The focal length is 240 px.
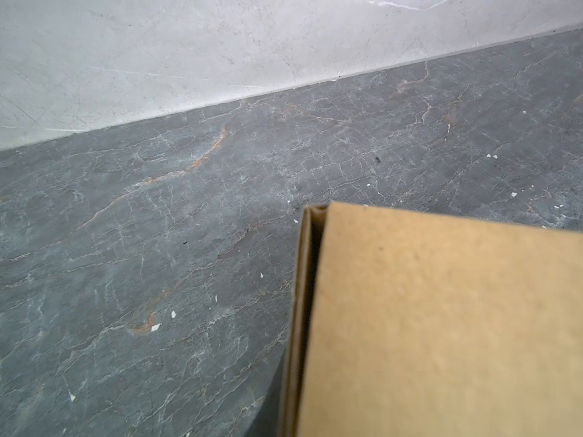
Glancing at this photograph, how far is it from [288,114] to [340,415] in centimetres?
33.6

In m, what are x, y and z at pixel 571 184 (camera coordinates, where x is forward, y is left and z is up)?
(0.229, -0.295, 0.034)

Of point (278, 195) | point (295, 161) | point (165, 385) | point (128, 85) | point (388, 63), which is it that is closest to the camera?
point (165, 385)

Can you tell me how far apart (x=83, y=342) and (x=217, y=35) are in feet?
1.12

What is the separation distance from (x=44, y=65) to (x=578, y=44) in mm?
809

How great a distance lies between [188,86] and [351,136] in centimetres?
24.1

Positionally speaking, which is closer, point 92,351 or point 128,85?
point 92,351

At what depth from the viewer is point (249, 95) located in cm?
36.5

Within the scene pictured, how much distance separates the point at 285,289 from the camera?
8.02 inches

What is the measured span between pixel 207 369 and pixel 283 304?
6.5cm

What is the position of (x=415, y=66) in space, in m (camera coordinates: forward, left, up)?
(0.375, -0.205, 0.233)

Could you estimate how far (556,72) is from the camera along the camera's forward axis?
0.34 metres

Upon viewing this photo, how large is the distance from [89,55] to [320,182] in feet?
1.03

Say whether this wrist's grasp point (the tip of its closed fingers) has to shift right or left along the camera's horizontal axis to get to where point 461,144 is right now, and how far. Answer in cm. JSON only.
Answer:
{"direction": "right", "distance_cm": 19.5}

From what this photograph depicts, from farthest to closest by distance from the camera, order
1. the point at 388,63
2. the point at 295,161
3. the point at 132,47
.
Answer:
the point at 388,63, the point at 132,47, the point at 295,161

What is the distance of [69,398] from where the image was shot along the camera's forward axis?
0.18 metres

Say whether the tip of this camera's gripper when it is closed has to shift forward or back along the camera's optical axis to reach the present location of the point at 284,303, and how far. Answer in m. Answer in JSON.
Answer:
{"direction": "forward", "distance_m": 0.101}

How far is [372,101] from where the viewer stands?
33.1 centimetres

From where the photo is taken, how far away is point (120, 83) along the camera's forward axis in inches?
13.23

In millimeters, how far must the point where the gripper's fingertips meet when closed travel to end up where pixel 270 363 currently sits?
98

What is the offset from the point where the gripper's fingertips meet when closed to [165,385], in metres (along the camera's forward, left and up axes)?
(0.083, 0.093, -0.059)

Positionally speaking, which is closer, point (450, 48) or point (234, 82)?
point (234, 82)

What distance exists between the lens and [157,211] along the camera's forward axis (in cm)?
26.1

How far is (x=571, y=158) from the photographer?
0.804 ft

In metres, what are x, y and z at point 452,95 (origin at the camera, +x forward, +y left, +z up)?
(0.324, -0.230, 0.165)

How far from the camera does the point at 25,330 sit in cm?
21.1
